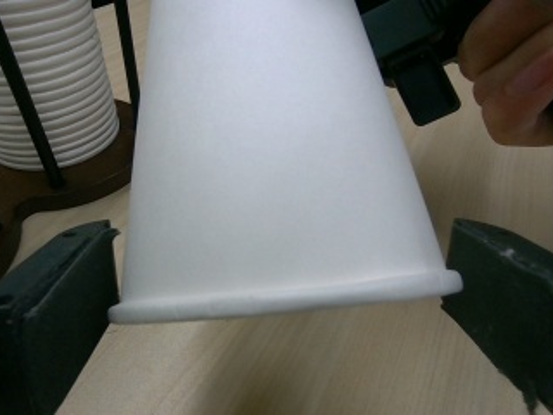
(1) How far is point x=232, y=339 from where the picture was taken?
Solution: 0.148 m
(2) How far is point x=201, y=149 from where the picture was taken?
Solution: 0.071 m
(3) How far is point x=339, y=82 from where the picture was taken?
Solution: 0.077 m
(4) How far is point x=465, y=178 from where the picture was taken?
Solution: 0.238 m
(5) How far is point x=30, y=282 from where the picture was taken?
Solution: 0.059 m
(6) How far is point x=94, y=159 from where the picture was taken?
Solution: 0.203 m
